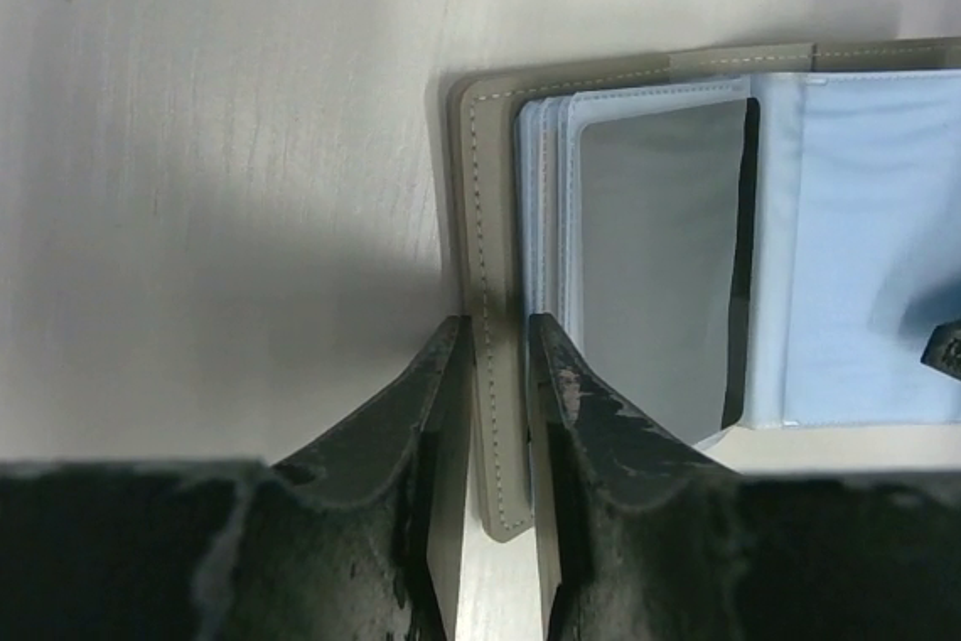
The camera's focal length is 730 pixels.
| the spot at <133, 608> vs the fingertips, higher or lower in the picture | Lower |
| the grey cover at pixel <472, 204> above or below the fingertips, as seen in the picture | Above |
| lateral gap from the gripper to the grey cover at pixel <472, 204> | Left: 5mm |
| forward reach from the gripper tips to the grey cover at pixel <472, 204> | 16mm |
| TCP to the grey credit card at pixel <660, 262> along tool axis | 23mm |
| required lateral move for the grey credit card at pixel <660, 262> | Right |
